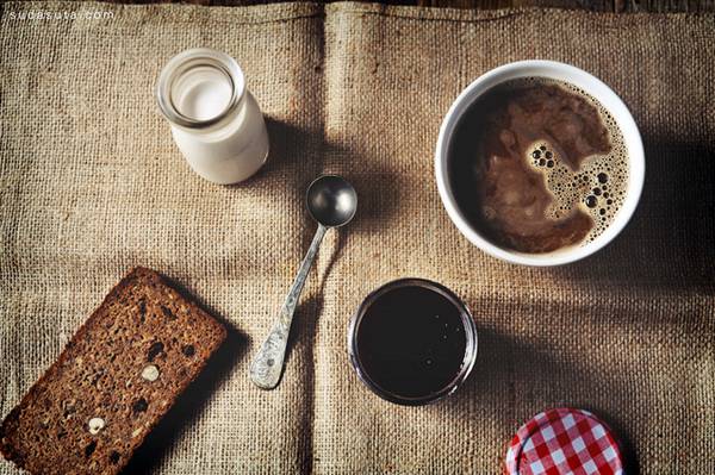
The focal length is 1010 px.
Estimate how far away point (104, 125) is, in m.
0.594
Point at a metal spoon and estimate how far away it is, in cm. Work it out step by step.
Position in the image: (328, 216)
Opposite edges: (259, 385), (340, 177)
Size in pixels = √((340 − 259)² + (385 − 177)²) = 223 px
Real size ≈ 12.7 cm
Distance from the camera = focal length × real size / size in pixels = 1010 × 12.7 / 223 = 57.5 cm
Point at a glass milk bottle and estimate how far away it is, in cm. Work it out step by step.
Position in the image: (212, 116)
Opposite edges: (181, 52), (244, 179)
Size in pixels = √((244 − 181)² + (179 − 52)²) = 142 px
Real size ≈ 7.6 cm
Distance from the camera = focal length × real size / size in pixels = 1010 × 7.6 / 142 = 54.1 cm
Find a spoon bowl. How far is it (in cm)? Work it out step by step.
Position in the image: (331, 200)
Opposite edges: (315, 180), (348, 222)
Size in pixels = √((348 − 315)² + (222 − 180)²) = 53 px
Real size ≈ 3.1 cm
Distance from the camera = focal length × real size / size in pixels = 1010 × 3.1 / 53 = 59.1 cm
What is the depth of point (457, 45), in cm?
59.3
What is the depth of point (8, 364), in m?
0.585
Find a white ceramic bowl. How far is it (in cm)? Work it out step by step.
Position in the image: (590, 89)
Opposite edges: (440, 130), (642, 182)
Size in pixels = √((642 − 440)² + (182 − 130)²) = 209 px
Real size ≈ 10.9 cm
Distance from the camera = focal length × real size / size in pixels = 1010 × 10.9 / 209 = 52.7 cm
